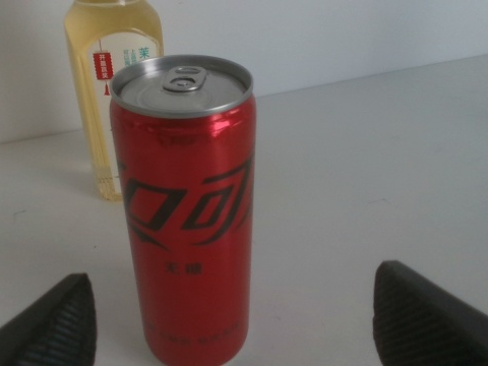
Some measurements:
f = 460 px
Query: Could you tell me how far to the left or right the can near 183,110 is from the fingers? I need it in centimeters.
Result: Best guess: 1.7 centimeters left.
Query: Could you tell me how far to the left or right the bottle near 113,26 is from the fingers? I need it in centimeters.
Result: Best guess: 7.1 centimeters left.
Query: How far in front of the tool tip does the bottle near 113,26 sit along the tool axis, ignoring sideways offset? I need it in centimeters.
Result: Something like 19.7 centimeters.
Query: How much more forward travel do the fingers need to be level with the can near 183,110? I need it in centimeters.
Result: Around 5.5 centimeters to go.
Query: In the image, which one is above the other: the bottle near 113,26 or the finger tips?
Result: The bottle near 113,26 appears above the finger tips in the image.
